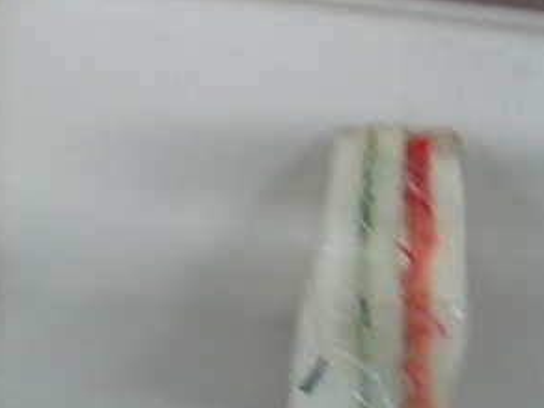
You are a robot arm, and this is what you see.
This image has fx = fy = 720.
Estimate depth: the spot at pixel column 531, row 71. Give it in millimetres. 294
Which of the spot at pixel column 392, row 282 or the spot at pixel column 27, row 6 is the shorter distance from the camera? spot at pixel column 392, row 282
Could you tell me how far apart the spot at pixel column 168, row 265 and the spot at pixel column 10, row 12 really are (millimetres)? 126
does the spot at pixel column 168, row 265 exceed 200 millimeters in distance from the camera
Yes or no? Yes
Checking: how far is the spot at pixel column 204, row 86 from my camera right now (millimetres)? 300
